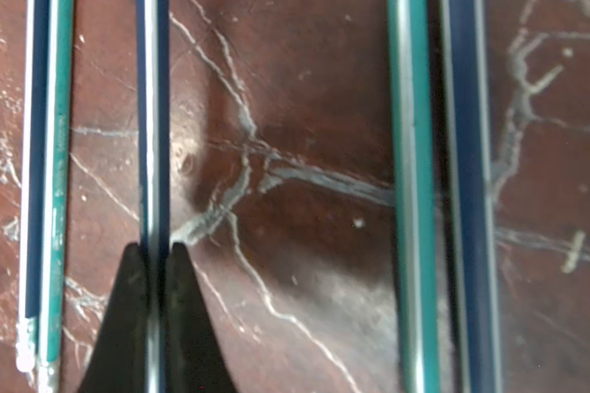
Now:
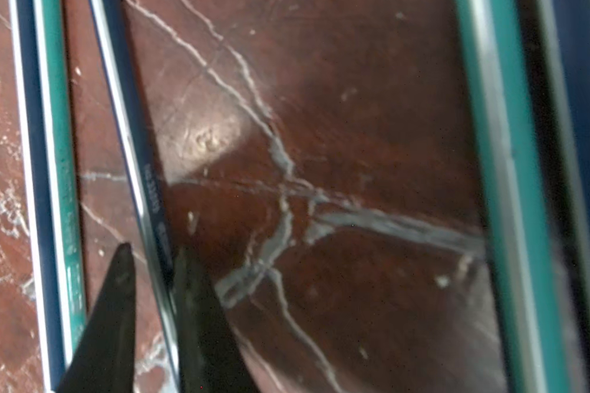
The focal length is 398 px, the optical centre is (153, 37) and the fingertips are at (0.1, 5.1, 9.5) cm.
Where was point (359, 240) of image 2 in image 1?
[301, 190]
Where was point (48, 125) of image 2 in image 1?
[51, 84]
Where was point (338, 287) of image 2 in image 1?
[280, 227]
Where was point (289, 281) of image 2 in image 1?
[242, 223]
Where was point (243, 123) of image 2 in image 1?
[219, 92]
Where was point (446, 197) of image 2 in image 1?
[367, 158]
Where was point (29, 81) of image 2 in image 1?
[38, 44]
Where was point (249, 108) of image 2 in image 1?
[226, 81]
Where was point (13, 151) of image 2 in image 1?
[11, 105]
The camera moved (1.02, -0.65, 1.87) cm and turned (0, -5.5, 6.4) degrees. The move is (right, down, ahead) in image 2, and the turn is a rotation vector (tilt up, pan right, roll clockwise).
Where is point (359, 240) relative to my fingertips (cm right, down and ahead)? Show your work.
Match in image 1: (301, 190)
Lens distortion: small
Corrected for the turn = (301, 190) rotated by (0, 5.5, -6.4) degrees = (363, 176)
Shift in y = 176 - 240 = -64 px
Pixels from centre = 176 - 37 = 139 px
Depth = (focal length * move down - pixels from centre * move ahead) / shift = (398 * (-0.65) - 139 * 1.87) / (-64) = (-258.7 - 259.93) / (-64) = -518.63 / (-64) = 8.1 cm
Right of the camera ~ 4.2 cm
Down from the camera ~ 3.9 cm
Offset = (right, down, depth) - fingertips = (4.2, 3.9, 8.1) - (0.1, 5.1, 9.5) = (4.1, -1.2, -1.4) cm
Between the fingers? maybe
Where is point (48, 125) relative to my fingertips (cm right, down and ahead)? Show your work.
Match in image 1: (51, 84)
Lens distortion: small
Corrected for the turn = (51, 84) rotated by (0, 5.5, -6.4) degrees = (96, 92)
Shift in x = 96 - 48 = 48 px
Pixels from centre = 96 - 153 = -57 px
Depth = (focal length * move right - pixels from centre * move ahead) / shift = (398 * 1.02 - (-57) * 1.87) / 48 = (405.96 - (-106.59)) / 48 = 512.55 / 48 = 10.7 cm
Right of the camera ~ -2.8 cm
Down from the camera ~ 2.2 cm
Offset = (right, down, depth) - fingertips = (-2.8, 2.2, 10.7) - (0.1, 5.1, 9.5) = (-2.9, -2.9, 1.2) cm
Between the fingers? no
